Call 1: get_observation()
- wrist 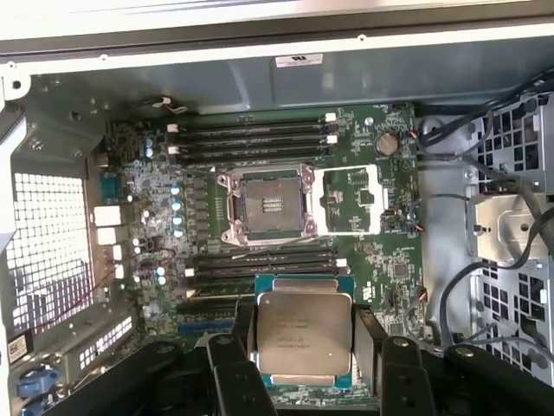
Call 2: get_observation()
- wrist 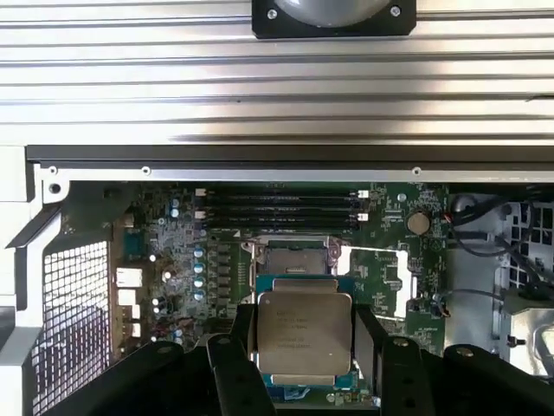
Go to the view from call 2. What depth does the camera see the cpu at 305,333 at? 6.1 inches
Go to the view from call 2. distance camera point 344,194 12.6 inches
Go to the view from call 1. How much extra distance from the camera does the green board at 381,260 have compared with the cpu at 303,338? 7.2 inches
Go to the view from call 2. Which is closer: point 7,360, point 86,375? point 7,360
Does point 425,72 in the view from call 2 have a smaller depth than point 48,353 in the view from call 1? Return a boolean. false
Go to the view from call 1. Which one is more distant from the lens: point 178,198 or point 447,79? point 178,198
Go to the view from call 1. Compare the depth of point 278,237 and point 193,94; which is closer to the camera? point 193,94
